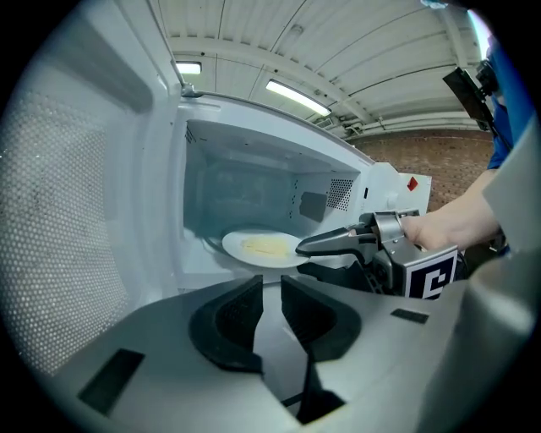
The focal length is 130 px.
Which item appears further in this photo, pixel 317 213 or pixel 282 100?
pixel 282 100

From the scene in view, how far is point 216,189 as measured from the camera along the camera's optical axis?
1.156 feet

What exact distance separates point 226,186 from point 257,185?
9.7 centimetres

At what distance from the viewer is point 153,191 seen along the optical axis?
7.9 cm

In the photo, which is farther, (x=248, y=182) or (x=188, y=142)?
(x=248, y=182)

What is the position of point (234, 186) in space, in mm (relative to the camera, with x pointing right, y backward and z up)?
(-110, -372, 85)

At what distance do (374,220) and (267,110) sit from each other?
0.617 ft

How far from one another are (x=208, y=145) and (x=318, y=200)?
269 mm

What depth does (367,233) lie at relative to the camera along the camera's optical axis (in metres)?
0.132

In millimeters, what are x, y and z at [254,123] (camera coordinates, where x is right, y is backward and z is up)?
(-18, -121, 99)

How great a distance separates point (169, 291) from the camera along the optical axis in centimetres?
10.1

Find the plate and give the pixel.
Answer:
[262, 249]

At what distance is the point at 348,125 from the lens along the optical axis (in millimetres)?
2169

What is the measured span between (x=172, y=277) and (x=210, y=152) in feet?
0.803

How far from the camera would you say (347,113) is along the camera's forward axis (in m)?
2.042

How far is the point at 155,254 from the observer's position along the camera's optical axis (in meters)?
0.085

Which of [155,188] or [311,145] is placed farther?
[311,145]

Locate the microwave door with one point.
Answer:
[76, 211]

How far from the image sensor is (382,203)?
0.207 m
